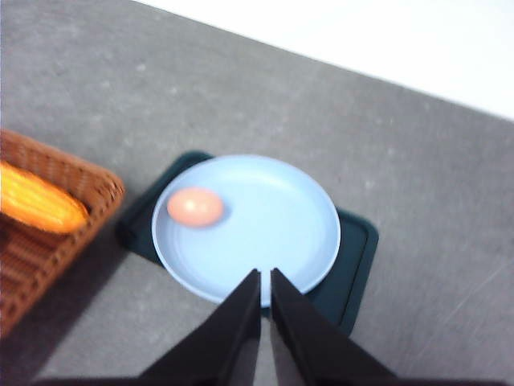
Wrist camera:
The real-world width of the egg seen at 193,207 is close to 0.042 metres.
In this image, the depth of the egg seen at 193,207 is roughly 0.385 metres.
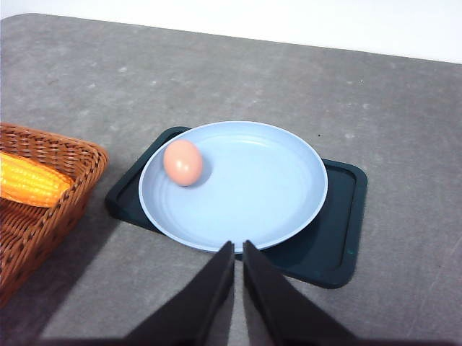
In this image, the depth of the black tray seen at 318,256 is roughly 0.310 metres.
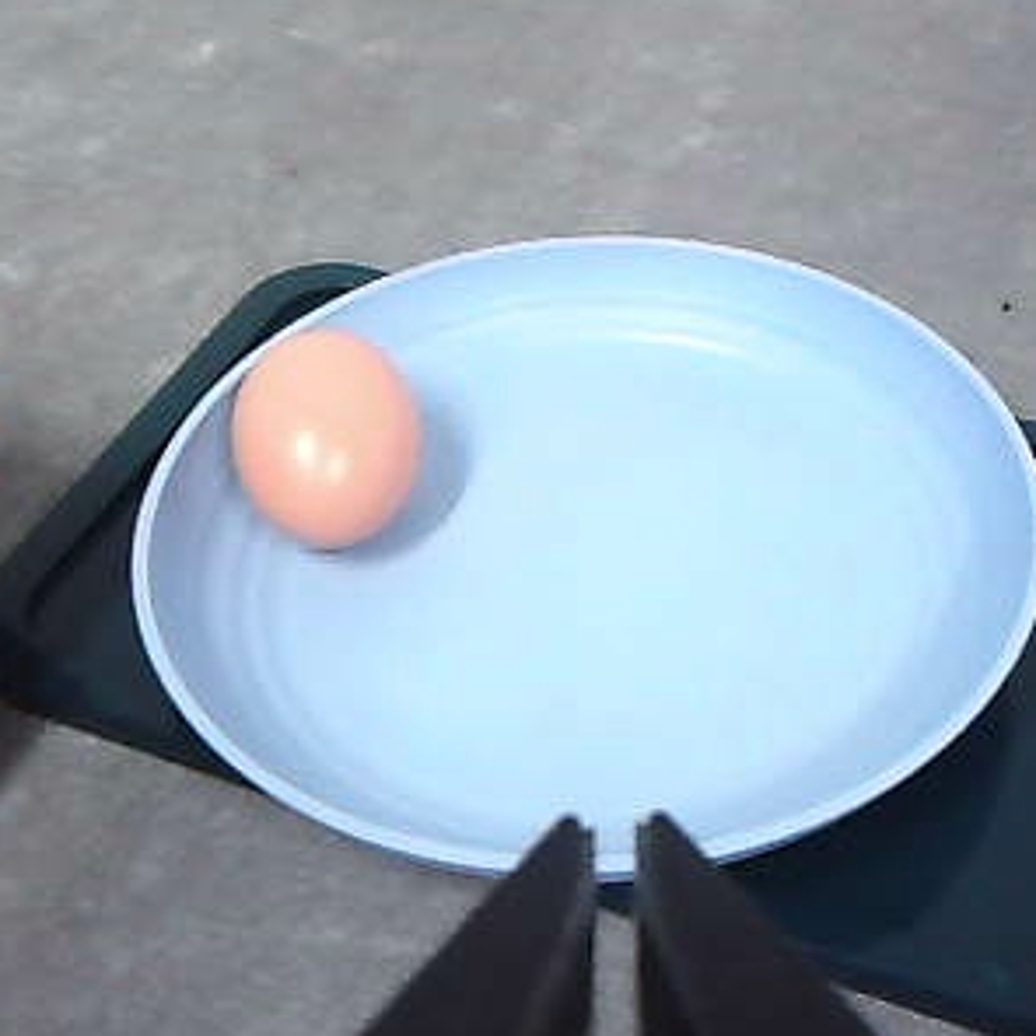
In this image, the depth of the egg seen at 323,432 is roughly 0.351 metres.
